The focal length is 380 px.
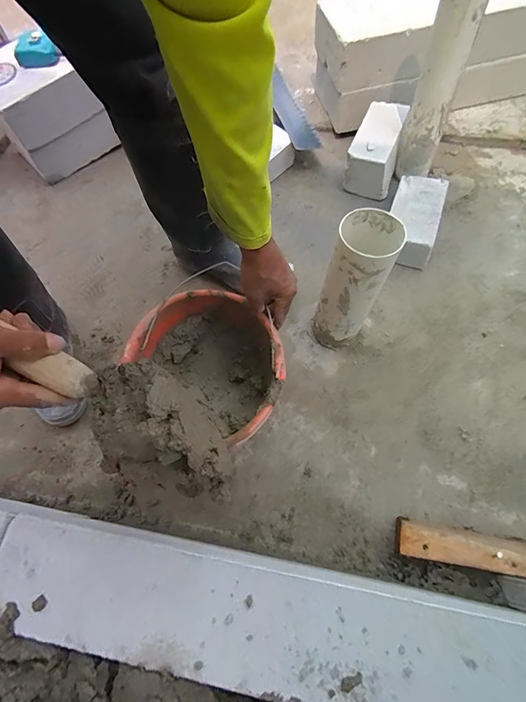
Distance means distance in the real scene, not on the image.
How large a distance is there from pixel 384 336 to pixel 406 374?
84 mm

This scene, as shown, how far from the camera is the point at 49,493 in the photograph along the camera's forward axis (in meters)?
0.623

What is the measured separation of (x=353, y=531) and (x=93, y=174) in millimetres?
1022

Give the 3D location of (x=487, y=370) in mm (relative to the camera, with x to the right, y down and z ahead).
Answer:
(410, 35, 691)

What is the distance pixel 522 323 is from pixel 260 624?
2.315 ft

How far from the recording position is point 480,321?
0.742 meters

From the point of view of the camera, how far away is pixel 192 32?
0.869 feet

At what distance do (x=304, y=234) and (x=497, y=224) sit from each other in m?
0.426

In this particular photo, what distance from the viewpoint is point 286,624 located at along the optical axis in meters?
0.348

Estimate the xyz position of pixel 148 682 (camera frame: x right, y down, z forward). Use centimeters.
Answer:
(-10.1, 29.3, 33.5)

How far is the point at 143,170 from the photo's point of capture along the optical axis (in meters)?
0.579

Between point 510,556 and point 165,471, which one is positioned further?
point 510,556

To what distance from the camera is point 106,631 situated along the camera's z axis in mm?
351

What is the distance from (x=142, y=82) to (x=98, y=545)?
0.512 meters

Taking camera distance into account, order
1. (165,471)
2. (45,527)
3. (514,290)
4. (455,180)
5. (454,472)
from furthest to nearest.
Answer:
(455,180), (514,290), (454,472), (45,527), (165,471)

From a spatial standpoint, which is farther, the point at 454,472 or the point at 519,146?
the point at 519,146

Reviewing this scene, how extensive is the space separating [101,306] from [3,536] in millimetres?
487

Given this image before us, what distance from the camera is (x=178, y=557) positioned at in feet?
1.239

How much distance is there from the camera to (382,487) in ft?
2.015

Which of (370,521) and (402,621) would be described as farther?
(370,521)

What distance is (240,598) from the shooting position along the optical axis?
1.177 feet

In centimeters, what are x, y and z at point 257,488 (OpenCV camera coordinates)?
(-0.9, 22.3, 61.6)

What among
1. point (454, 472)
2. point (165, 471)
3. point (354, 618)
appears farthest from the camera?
point (454, 472)
